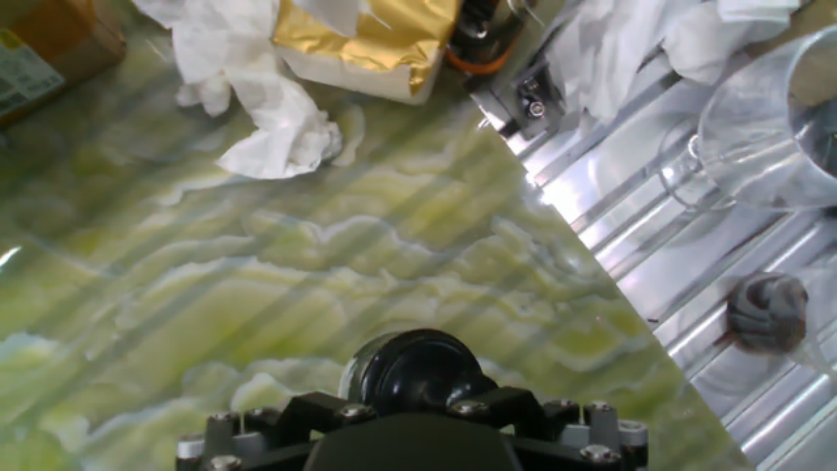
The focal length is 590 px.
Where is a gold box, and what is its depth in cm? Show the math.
Location: (360, 38)
Endpoints: (280, 52), (444, 52)
Apparent size = 444 - 280 = 164 px
Physical size: about 9.8 cm
Depth = focal length * physical size / apparent size = 590 * 9.8 / 164 = 35.3 cm
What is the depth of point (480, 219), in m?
0.384
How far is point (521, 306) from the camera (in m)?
0.382
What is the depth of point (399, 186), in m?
0.382
